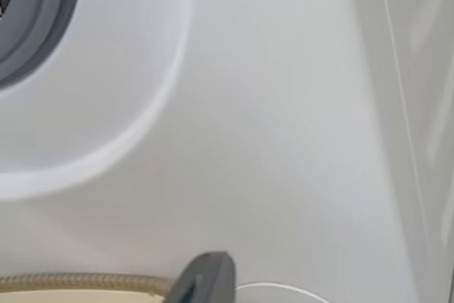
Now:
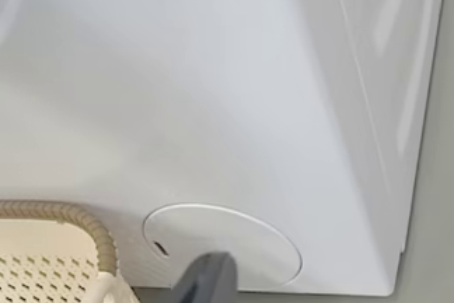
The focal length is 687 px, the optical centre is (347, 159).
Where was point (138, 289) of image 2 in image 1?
out of view
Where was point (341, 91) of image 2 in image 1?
[403, 189]
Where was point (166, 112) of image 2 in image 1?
[258, 201]
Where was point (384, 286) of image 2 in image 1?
out of view
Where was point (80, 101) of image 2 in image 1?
[188, 189]
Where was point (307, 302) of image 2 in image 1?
out of view
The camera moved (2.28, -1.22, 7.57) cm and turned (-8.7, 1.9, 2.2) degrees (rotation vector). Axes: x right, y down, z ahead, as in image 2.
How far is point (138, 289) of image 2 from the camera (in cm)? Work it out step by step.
Same point in image 1: out of view, so can't triangulate
Estimated depth ≈ 53.1 cm
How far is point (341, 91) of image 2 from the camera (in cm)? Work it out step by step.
Same point in image 1: (403, 189)
Lens distortion: small
Corrected for the turn = (403, 189) rotated by (8.7, -1.9, -2.2) degrees = (379, 83)
Shift in x = 379 - 341 = 38 px
Pixels from centre = 379 - 347 = 32 px
Depth = (focal length × move right - pixels from centre × move ahead) / shift = (687 × 2.28 - 32 × 7.57) / 38 = (1566.36 - 242.24) / 38 = 1324.12 / 38 = 34.8 cm
